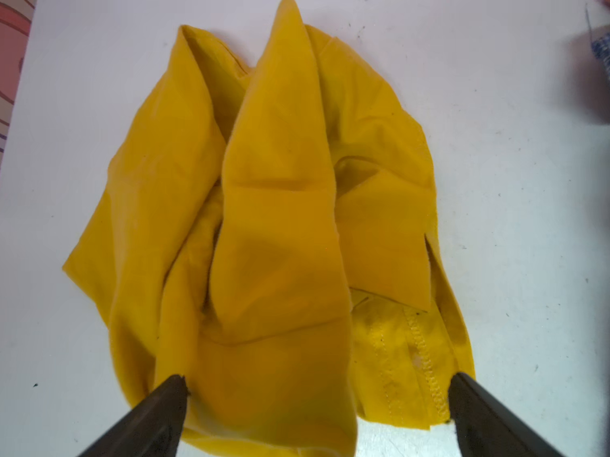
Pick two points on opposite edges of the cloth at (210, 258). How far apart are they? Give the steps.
Physical size ≈ 25.0 cm
Endpoints: (85, 292), (435, 200)
Size in the image = sqrt((435 - 85)^2 + (292 - 200)^2) = 362 px
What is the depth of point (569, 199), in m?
0.172
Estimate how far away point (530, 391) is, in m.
0.161
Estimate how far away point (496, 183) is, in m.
0.180
